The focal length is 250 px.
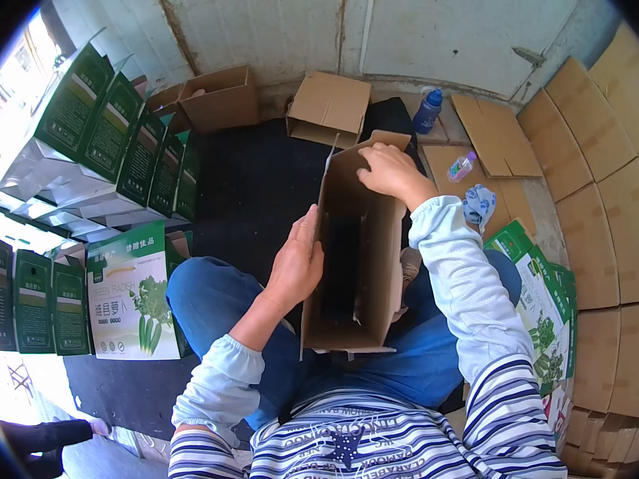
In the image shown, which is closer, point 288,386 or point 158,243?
point 288,386

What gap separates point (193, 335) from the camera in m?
0.307

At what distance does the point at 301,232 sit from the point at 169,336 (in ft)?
1.348

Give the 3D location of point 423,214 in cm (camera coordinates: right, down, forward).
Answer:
(12.5, -3.1, 27.8)

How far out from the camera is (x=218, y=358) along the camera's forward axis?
266 millimetres

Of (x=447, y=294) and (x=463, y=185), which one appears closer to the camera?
(x=447, y=294)

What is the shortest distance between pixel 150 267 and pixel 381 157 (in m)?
0.556

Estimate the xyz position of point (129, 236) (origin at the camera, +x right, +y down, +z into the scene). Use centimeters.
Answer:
(-50.5, -1.5, 50.9)

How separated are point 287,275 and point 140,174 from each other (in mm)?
503

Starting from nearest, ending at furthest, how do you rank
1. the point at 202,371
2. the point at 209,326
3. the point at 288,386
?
the point at 202,371
the point at 209,326
the point at 288,386

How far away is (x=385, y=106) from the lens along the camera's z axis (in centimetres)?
85.9

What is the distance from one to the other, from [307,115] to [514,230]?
2.851 ft

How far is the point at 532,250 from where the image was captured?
0.672 meters

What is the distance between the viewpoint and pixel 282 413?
12.92 inches

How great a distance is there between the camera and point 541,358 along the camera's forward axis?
51.0cm

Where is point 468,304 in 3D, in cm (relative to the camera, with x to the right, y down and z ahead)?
(17.1, 7.4, 23.8)

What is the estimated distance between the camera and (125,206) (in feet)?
1.938

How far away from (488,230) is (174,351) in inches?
41.73

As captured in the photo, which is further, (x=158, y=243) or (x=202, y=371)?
(x=158, y=243)

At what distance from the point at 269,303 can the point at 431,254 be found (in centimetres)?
21.6

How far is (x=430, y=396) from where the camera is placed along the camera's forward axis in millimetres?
351

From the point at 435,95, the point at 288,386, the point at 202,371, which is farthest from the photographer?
the point at 435,95

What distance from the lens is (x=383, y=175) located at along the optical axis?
0.317 m
